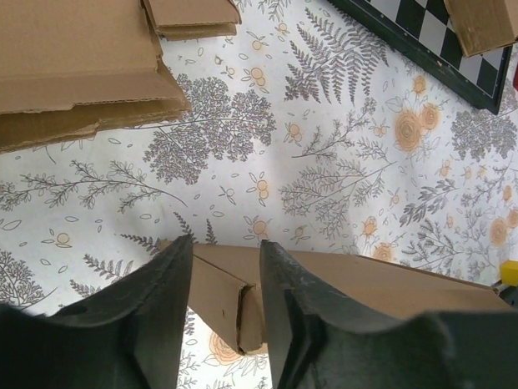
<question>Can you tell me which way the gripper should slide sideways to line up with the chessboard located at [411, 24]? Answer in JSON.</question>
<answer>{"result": "right"}</answer>
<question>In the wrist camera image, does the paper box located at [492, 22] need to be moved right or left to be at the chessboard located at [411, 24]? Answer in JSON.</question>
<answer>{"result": "left"}</answer>
